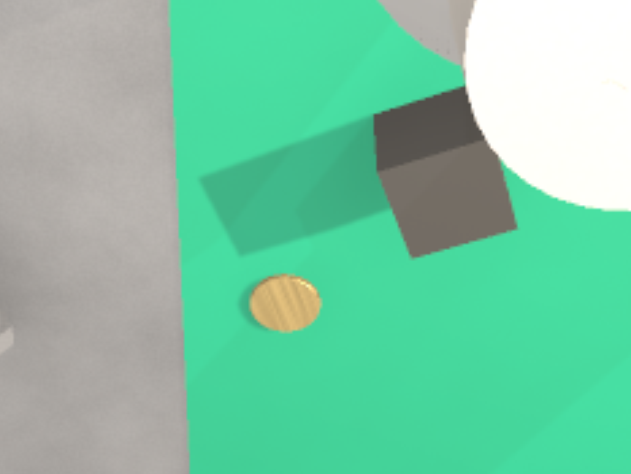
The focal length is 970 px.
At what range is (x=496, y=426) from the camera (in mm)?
290

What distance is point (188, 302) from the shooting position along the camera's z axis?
26.2 cm

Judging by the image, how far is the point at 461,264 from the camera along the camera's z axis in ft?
0.831

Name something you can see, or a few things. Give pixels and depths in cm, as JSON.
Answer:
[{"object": "coin", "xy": [285, 302], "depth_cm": 25.9}, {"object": "cube", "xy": [440, 174], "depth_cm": 20.7}]

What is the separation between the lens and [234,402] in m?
0.285

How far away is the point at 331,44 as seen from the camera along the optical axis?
0.712ft
